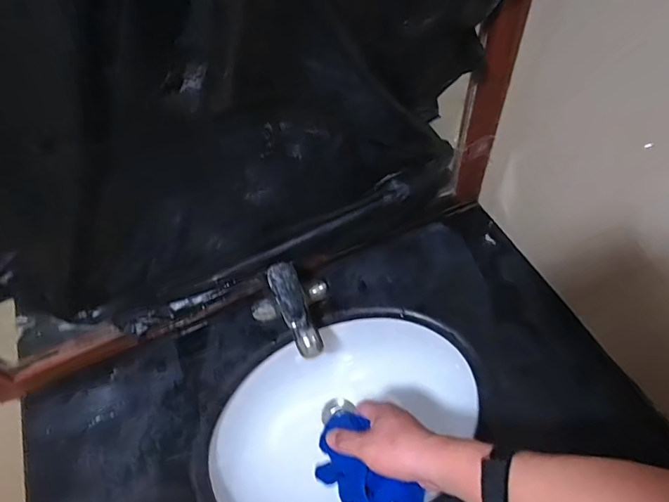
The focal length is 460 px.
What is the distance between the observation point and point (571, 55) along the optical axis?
1.887 ft

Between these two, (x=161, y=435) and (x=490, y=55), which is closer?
(x=490, y=55)

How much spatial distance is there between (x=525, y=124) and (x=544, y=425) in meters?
0.432

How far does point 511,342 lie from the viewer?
0.715m

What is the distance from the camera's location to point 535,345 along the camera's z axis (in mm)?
708

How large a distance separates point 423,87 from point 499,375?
1.413ft

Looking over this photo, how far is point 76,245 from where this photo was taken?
0.522m

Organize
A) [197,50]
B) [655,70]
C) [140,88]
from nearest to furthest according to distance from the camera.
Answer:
[197,50] < [140,88] < [655,70]

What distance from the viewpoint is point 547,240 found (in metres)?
0.733

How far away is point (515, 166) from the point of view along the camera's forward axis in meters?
0.726

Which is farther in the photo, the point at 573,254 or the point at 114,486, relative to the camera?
the point at 573,254

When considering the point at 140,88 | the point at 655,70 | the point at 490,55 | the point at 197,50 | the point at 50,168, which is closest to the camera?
the point at 197,50

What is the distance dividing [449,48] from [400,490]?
0.507 m

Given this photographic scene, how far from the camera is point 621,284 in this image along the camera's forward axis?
2.146 feet

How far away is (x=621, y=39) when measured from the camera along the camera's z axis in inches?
20.38

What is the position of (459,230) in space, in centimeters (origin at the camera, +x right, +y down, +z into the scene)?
(21.8, -3.5, 80.6)

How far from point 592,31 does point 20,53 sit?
59.4 cm

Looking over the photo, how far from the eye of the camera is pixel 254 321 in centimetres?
74.0

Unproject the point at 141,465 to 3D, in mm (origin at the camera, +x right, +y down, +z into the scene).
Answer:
(-266, 297, 635)

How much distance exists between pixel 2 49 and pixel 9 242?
0.692ft

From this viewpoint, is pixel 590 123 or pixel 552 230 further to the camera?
pixel 552 230

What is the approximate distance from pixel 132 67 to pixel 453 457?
0.465 m

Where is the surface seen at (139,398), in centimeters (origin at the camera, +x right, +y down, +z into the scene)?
(-29.1, 22.1, 68.7)
